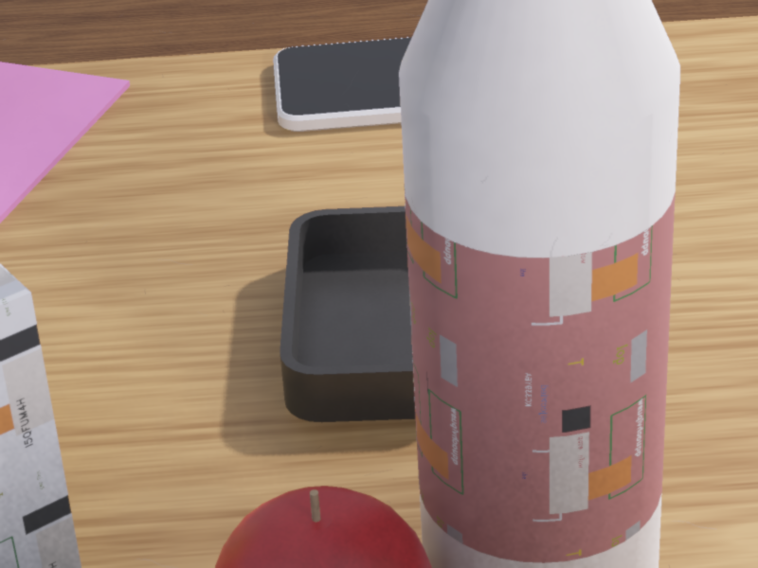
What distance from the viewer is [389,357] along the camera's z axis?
733 millimetres

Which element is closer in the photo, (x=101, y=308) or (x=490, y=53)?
(x=490, y=53)

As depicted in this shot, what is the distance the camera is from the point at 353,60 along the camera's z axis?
91.5 centimetres

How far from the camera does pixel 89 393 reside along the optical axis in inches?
28.69

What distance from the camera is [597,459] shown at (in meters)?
0.565

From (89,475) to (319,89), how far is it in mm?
267

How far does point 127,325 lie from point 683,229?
0.228m

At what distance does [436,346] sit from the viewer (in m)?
0.558

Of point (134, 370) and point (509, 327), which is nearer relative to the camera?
point (509, 327)

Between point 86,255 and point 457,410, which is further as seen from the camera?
point 86,255

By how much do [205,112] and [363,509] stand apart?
36.0 cm

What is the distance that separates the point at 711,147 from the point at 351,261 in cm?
17.6

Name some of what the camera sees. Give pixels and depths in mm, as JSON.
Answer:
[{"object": "tray", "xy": [348, 317], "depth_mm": 755}]

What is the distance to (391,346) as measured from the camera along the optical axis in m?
0.738

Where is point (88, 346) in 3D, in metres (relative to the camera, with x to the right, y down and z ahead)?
(-0.112, 0.024, 0.753)

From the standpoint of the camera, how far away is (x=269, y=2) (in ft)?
9.050

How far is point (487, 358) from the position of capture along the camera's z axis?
21.47 inches

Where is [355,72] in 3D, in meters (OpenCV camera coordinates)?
(-0.011, -0.098, 0.905)
